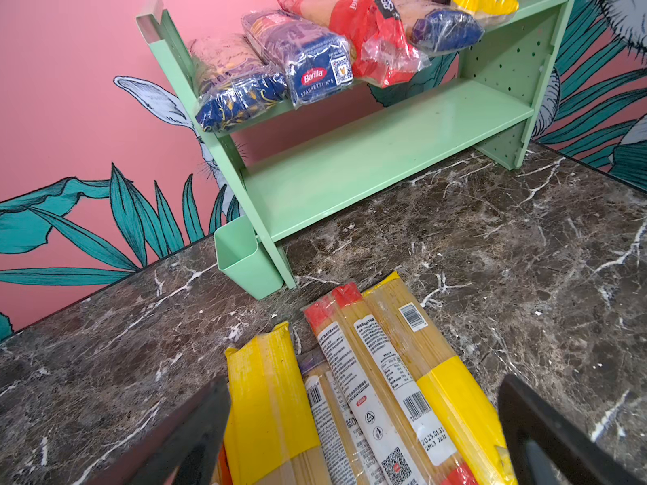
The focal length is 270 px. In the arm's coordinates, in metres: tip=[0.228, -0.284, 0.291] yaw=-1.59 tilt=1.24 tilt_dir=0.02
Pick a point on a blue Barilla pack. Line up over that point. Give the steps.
Blue Barilla pack: pixel (313, 63)
Going straight down, the gripper lands at: (391, 473)
Gap right in the image ≈ -0.035 m
Gap up in the image ≈ 0.241 m
Image right, in the arm's axes = (cos(yaw), sin(yaw)) = (cos(-1.59), sin(-1.59)) = (-0.019, -1.000)
Image up, in the arm's axes = (-sin(yaw), cos(yaw)) = (1.000, -0.019)
Move = gap right · image right + gap up · image up = -0.035 · (-0.019, -1.000) + 0.241 · (1.000, -0.019) = (0.242, 0.030) m
Target = tip + move = (0.228, -0.284) + (0.242, 0.030) = (0.470, -0.254) m
Length of the move = √(0.242² + 0.030²) = 0.244 m
Lined up before moving (within 0.02 m)? 0.244 ≥ 0.02, so no
